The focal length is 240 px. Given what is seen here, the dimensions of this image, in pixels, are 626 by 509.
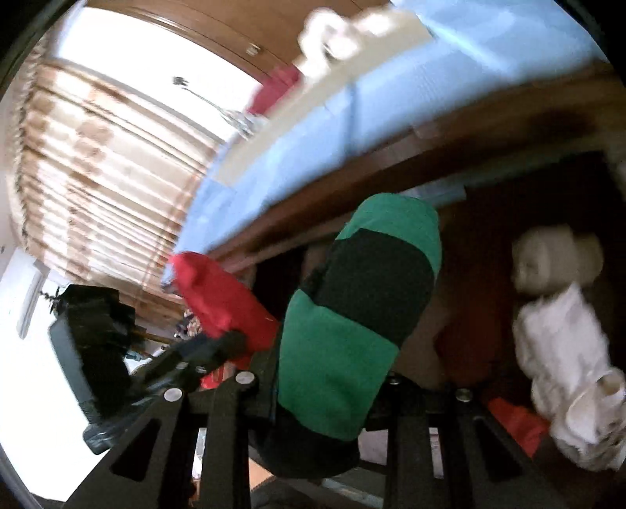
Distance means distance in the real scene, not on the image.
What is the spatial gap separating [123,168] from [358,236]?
179.6cm

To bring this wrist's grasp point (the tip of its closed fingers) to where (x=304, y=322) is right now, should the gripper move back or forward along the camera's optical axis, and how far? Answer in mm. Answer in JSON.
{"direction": "back", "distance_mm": 46}

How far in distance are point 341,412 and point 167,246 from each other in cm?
208.7

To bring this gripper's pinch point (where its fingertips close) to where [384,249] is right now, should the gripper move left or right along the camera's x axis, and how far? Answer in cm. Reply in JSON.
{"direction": "right", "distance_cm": 2.2}

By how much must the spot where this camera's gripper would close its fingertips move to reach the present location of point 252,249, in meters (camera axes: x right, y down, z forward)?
(-0.081, -0.062, 0.164)

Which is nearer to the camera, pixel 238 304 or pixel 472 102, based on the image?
pixel 472 102

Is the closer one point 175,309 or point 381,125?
point 381,125

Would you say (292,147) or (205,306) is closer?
(205,306)

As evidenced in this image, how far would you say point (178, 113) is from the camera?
1050mm

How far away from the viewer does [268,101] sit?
307 mm

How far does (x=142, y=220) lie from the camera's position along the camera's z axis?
147.4 centimetres

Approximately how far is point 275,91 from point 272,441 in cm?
43.4

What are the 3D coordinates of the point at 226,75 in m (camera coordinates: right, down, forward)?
(-0.500, -1.087, 0.946)

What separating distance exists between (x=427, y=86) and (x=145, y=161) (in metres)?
1.657

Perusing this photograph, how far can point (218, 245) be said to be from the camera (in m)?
0.301

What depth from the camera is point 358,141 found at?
16.0cm

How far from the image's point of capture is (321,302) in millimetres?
85

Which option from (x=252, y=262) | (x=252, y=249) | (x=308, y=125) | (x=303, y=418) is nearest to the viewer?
(x=303, y=418)

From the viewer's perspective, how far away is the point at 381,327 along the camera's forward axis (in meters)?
0.078

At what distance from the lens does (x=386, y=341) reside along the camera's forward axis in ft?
0.255

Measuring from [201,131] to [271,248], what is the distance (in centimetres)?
134.8

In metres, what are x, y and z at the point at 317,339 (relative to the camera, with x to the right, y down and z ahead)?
(0.000, 0.023, 0.080)

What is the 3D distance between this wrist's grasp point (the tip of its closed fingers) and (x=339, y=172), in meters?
0.114

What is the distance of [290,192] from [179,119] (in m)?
1.416

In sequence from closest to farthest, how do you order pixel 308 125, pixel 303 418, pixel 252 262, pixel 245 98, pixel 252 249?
pixel 303 418 < pixel 308 125 < pixel 252 249 < pixel 252 262 < pixel 245 98

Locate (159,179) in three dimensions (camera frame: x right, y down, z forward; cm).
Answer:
(-104.2, -60.2, 127.2)

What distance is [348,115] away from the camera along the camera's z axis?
7.43 inches
